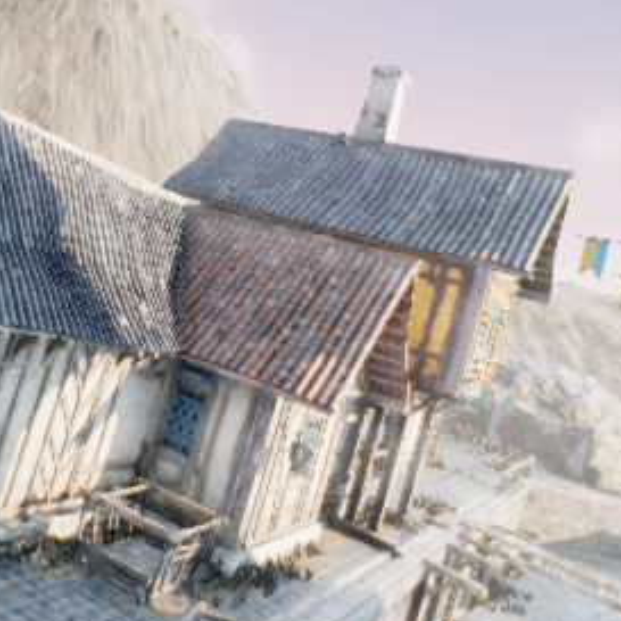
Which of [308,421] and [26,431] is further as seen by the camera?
[308,421]

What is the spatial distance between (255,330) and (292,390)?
160 centimetres

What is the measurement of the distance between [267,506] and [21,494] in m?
4.73

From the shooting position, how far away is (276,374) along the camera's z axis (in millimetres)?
12959

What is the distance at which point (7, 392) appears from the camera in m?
10.4

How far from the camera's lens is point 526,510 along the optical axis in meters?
40.2

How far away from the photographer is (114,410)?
12966mm

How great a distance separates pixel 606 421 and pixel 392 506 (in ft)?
125

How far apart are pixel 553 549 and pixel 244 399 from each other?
32677 millimetres

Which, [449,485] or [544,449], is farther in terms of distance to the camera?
[544,449]

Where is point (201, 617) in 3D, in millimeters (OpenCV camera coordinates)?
(-1661, 4359, 11027)

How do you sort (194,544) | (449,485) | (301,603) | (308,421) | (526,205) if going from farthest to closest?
(449,485) → (526,205) → (308,421) → (301,603) → (194,544)

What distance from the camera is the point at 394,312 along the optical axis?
15.5 meters

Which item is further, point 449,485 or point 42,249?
point 449,485

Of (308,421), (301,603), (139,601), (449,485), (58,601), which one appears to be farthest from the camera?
(449,485)

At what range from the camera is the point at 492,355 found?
66.8 ft

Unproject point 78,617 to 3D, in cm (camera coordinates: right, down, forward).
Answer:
(-315, 404, 993)

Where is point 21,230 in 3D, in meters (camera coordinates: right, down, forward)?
(-4.42, -1.21, 10.51)

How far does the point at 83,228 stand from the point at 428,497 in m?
17.1

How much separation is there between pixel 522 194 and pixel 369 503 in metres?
9.35

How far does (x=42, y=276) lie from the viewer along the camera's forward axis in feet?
34.3

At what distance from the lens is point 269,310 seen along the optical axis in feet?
46.7

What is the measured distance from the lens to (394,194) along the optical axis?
19.4m
